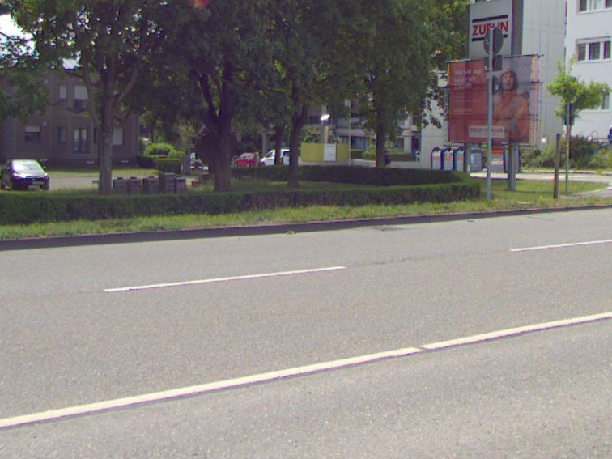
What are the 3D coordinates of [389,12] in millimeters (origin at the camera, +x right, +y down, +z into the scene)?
(2617, -6586, 25021)

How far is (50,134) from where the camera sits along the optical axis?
52.4 meters

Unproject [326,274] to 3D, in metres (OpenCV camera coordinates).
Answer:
(0.20, 0.45, 8.69)

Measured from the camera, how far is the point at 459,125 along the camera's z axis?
31.3m

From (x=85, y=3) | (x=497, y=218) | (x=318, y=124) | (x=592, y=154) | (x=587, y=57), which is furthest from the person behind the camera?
(x=318, y=124)

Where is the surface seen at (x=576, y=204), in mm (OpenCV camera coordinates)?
(5770, -571, 17954)

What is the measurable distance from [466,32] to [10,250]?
24.2 metres

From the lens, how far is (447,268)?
931cm

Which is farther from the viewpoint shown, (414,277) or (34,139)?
(34,139)

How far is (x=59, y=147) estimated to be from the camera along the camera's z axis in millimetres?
52119

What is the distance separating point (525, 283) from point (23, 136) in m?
48.5

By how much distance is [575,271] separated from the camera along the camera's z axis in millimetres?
9295

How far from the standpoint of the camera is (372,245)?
11.1 metres

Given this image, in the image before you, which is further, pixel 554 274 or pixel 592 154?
pixel 592 154

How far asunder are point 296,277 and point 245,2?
37.9ft

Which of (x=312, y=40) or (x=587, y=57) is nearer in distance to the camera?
(x=312, y=40)

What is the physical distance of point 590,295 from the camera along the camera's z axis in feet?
26.1

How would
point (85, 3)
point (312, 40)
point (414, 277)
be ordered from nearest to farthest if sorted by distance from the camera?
point (414, 277)
point (85, 3)
point (312, 40)

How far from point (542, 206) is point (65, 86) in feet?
135

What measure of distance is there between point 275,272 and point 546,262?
339 centimetres

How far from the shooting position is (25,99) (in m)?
16.2

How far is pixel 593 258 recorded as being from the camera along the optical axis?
1020cm

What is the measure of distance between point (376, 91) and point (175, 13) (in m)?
17.8
